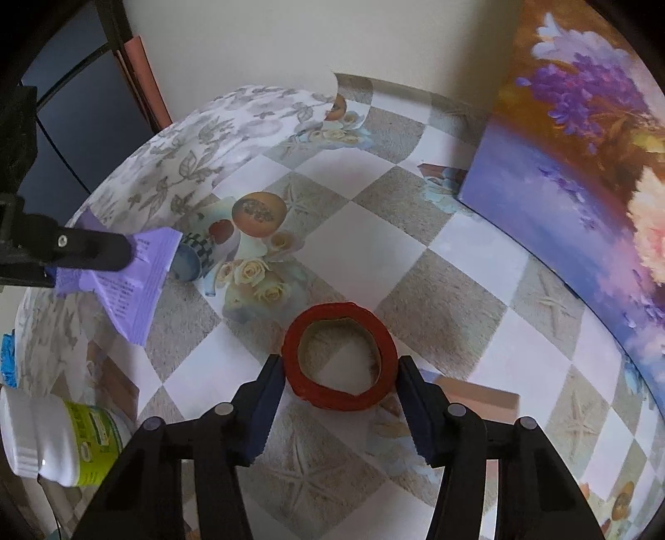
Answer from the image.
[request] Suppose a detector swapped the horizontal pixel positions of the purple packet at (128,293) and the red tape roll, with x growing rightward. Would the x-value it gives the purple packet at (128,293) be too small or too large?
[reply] too large
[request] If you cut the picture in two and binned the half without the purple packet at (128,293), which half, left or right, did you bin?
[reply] right
